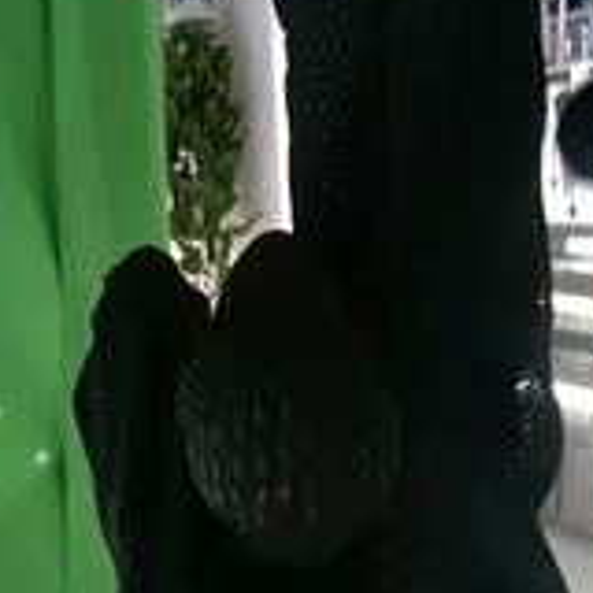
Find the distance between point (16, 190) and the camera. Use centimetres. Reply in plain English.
Point (16, 190) sits about 106 cm away.

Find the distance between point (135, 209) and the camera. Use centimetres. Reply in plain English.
Point (135, 209) sits about 133 cm away.

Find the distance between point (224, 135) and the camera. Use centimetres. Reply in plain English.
Point (224, 135) sits about 283 cm away.

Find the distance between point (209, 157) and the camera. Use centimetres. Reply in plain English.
Point (209, 157) sits about 276 cm away.

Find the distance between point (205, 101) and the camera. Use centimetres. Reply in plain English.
Point (205, 101) sits about 280 cm away.

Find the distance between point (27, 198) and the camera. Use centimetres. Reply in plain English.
Point (27, 198) sits about 108 cm away.

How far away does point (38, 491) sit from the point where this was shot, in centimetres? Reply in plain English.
About 114 cm.

